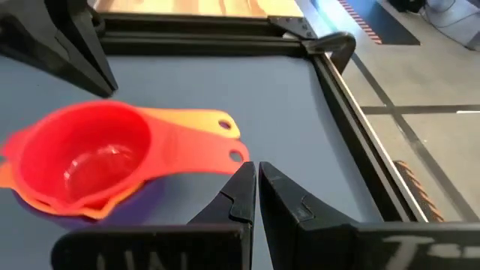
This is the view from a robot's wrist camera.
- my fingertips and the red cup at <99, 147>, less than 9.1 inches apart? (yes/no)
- Yes.
